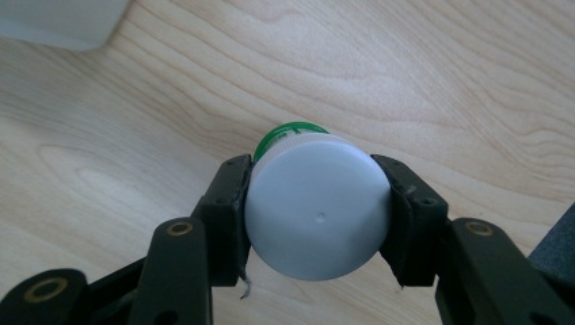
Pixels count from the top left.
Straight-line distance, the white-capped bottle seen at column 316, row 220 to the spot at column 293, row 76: 3.6 inches.
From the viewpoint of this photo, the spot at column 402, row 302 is 7.3 inches away.
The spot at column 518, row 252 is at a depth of 2.4 inches.
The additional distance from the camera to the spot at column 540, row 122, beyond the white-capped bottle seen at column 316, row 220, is 3.3 inches.
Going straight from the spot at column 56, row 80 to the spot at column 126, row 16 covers 1.9 inches.
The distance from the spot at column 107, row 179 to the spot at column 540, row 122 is 9.5 inches.
